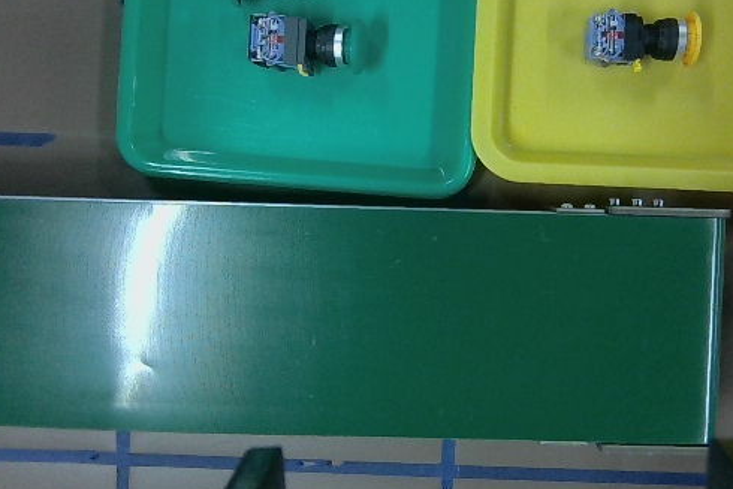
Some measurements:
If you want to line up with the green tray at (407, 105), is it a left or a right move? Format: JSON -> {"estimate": "left"}
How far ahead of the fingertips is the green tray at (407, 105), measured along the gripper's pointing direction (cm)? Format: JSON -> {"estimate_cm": 36.3}
